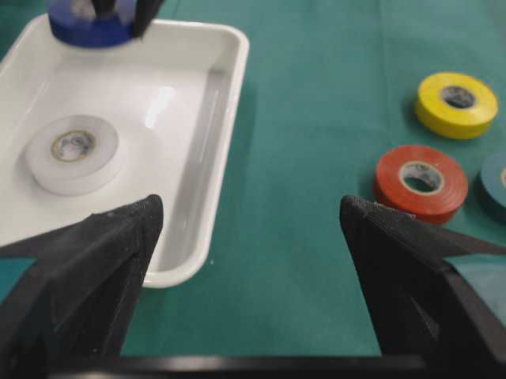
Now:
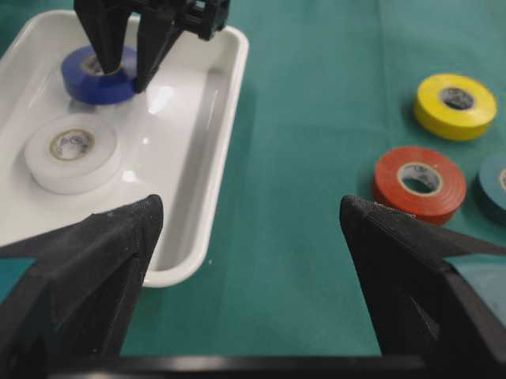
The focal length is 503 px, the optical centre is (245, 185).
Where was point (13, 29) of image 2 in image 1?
[13, 30]
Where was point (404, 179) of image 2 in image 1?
[405, 178]
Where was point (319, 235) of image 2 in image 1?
[320, 235]
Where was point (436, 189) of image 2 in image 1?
[437, 188]
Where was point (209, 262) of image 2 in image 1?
[211, 262]
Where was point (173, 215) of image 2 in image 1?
[174, 215]
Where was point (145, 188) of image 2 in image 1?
[146, 188]
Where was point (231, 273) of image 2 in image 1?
[232, 273]
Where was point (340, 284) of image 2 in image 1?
[341, 284]
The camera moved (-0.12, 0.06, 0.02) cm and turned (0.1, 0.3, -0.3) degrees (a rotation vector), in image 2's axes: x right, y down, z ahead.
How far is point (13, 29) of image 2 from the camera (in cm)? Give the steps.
Same point in image 1: (13, 30)
Lens distortion: small
Without the rotation = (13, 30) rotated by (-0.1, -0.3, 0.3) degrees = (11, 29)
Shift in x = 11 - 13 = -2 px, too small to triangulate
Estimated depth ≈ 56.3 cm
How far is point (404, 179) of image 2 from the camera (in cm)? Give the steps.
Same point in image 1: (405, 178)
Lens distortion: small
Without the rotation = (405, 178) rotated by (-0.1, -0.3, 0.3) degrees = (402, 180)
Shift in x = 402 - 404 = -2 px, too small to triangulate
Estimated depth ≈ 43.6 cm
